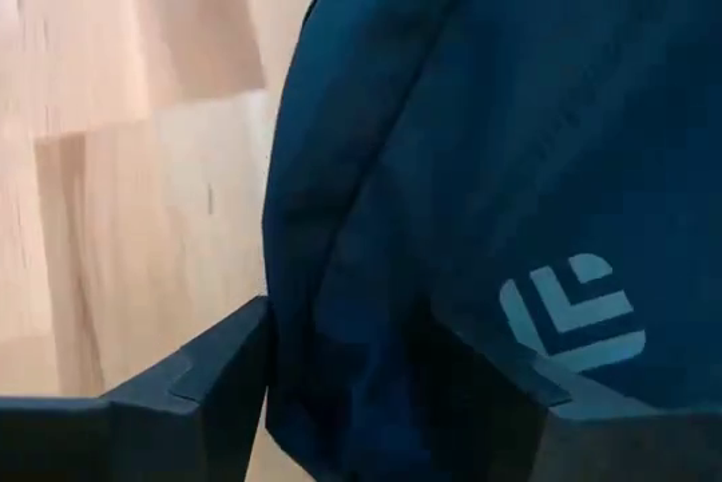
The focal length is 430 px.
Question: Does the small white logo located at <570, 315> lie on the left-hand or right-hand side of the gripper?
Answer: To line up with the small white logo located at <570, 315>, the gripper must shift right.

